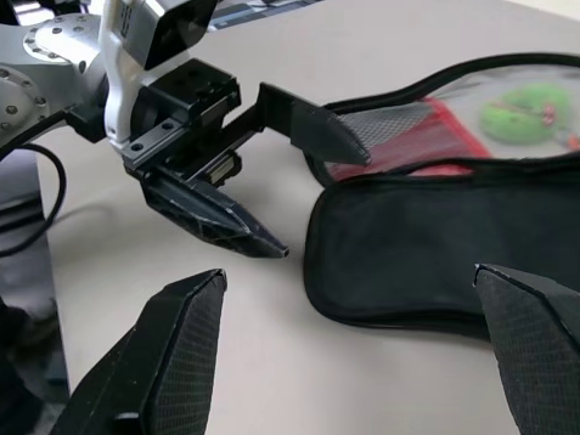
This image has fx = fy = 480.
**how far pixel (331,333) from pixel (463,73)
A: 30.0 centimeters
B: 61.3 centimeters**
A

**Please tell me whether pixel (331,333) or pixel (557,402) is farther from the camera.
A: pixel (557,402)
B: pixel (331,333)**
B

**Pixel (387,231) and pixel (309,368): which one is nearer to the camera?
A: pixel (387,231)
B: pixel (309,368)**
B

**Does pixel (463,73) or pixel (162,422) sit farther from the camera?
A: pixel (463,73)
B: pixel (162,422)**
A

**What is the depth value of pixel (483,99)?
A: 105.1 centimeters
B: 40.1 centimeters
C: 24.8 centimeters
D: 64.9 centimeters**
B

**how far pixel (309,368) from pixel (557,402)
A: 17.6 centimeters
B: 9.6 centimeters**
A

**how far is pixel (162,422) from pixel (483,99) in real life
A: 40.3 centimeters
B: 24.5 centimeters
C: 66.3 centimeters**
A

